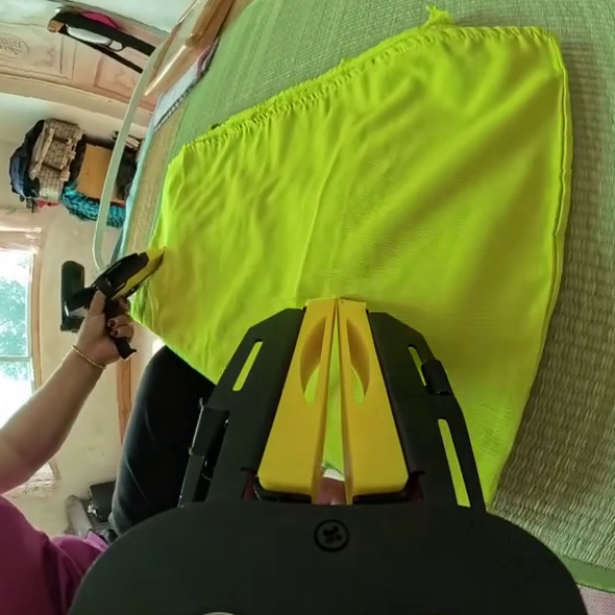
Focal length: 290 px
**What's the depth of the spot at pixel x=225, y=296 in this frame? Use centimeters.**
32.5 centimetres

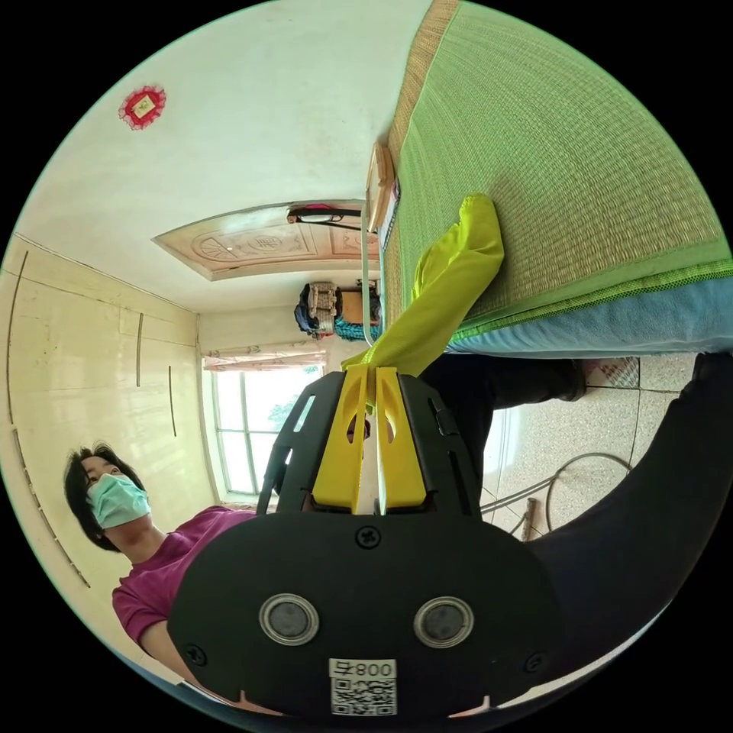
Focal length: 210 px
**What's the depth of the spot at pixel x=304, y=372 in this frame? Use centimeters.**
315.3 centimetres

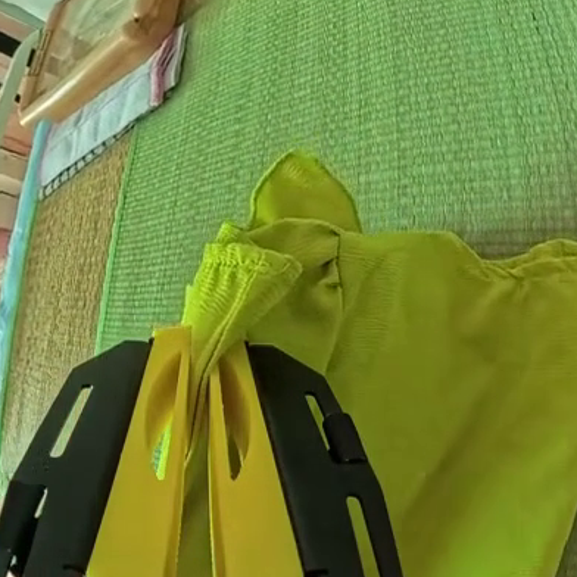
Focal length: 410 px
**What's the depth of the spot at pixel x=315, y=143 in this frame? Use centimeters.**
33.3 centimetres

